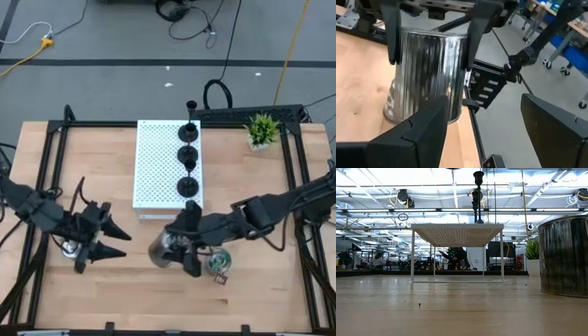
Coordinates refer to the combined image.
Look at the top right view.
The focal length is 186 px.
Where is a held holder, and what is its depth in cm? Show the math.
Position in the image: (427, 79)
Edges: (395, 75), (463, 82)
Span in pixels = sqrt((463 - 395)^2 + (82 - 75)^2) = 68 px
Real span: about 6.8 cm
Distance = focal length * real span / span in pixels = 186 * 6.8 / 68 = 18.6 cm
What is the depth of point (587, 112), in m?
2.885
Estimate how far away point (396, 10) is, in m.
0.185
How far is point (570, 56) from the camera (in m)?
3.573
